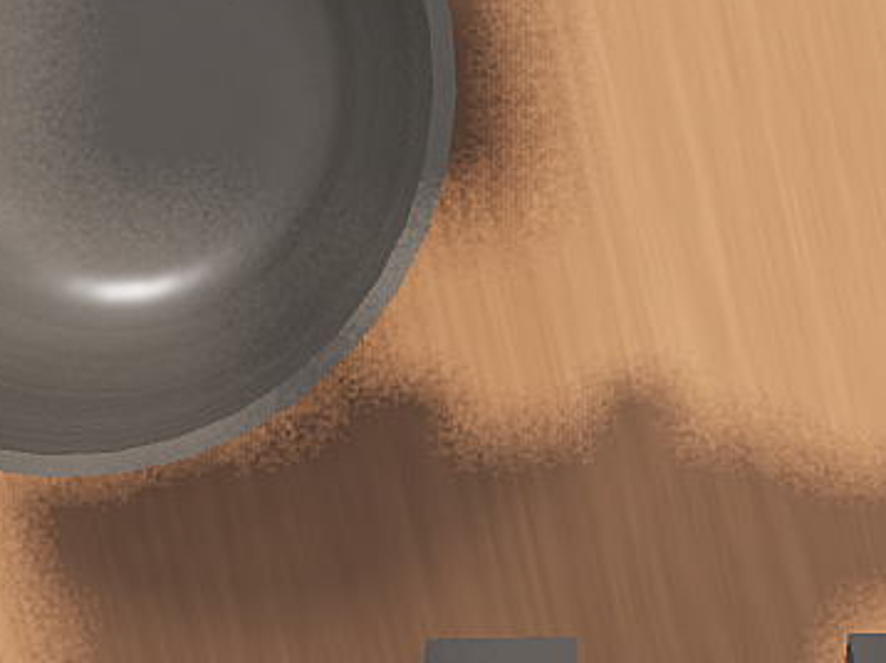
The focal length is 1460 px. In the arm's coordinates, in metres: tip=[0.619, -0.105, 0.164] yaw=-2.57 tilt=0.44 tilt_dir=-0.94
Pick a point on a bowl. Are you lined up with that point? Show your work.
Bowl: at (107, 105)
Spot straight below the gripper: (666, 393)
Offset right in the image ≈ -0.083 m
Offset up in the image ≈ 0.045 m
Image right, in the arm's axes = (cos(yaw), sin(yaw)) = (cos(-2.57), sin(-2.57)) = (-0.841, -0.541)
Image up, in the arm's axes = (-sin(yaw), cos(yaw)) = (0.541, -0.841)
Move = offset right × image right + offset up × image up = -0.083 × (-0.841, -0.541) + 0.045 × (0.541, -0.841) = (0.094, 0.007) m
Target = tip + move = (0.619, -0.105) + (0.094, 0.007) = (0.713, -0.098) m
Length of the move = √(0.094² + 0.007²) = 0.094 m
Lined up (within 0.02 m)? 0.094 ≥ 0.02, so no
